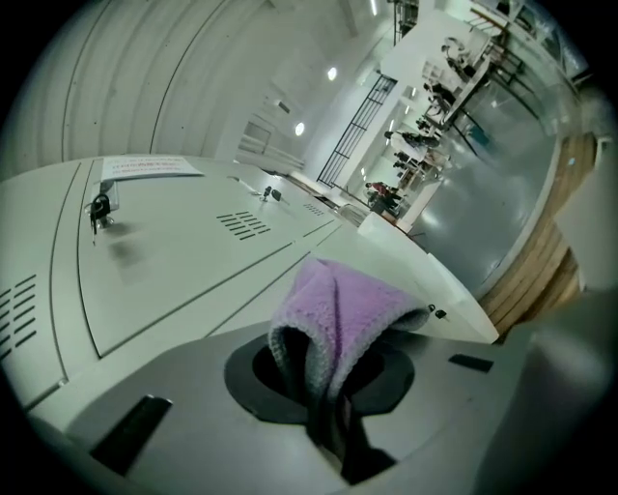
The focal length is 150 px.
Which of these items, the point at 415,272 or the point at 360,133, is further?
the point at 360,133

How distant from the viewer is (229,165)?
41.8 centimetres

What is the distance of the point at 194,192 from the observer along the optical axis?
198mm

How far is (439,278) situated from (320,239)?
26.93 inches

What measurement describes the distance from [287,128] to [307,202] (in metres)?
5.47

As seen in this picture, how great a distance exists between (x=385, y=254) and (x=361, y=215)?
2.18 metres

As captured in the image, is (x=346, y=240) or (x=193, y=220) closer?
(x=193, y=220)

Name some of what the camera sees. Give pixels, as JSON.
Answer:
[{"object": "locker fronts", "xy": [174, 261]}, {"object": "cloth", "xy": [343, 309]}]

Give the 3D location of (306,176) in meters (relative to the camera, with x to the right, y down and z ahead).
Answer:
(-0.255, -3.121, 6.149)

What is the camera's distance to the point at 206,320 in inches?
3.36

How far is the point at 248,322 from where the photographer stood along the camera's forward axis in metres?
0.10

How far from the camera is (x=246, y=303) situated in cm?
11.5

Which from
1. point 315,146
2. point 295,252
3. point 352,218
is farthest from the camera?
point 315,146

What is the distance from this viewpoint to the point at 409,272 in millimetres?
479

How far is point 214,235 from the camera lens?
0.511 feet

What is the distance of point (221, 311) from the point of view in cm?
9.7

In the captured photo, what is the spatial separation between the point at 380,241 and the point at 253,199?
46.3cm

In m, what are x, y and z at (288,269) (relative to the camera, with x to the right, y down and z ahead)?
(-0.030, 0.029, 0.179)
